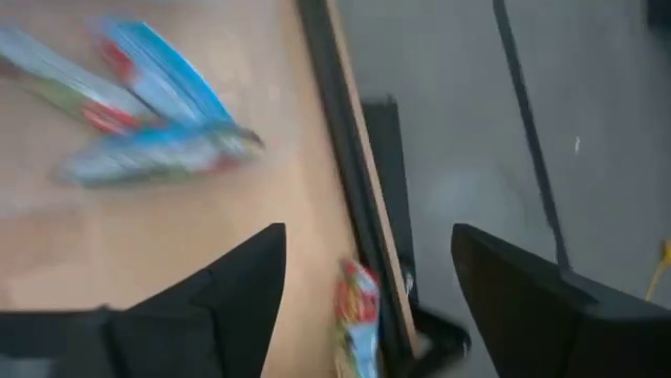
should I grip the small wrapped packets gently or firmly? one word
Gently
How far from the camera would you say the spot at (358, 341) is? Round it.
It's about 28 cm away.
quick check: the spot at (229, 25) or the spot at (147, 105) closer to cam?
The spot at (147, 105) is closer.
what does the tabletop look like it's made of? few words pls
light wood or wood laminate
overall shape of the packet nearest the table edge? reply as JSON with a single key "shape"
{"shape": "elongated"}
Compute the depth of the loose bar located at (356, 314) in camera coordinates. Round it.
28 cm from the camera.
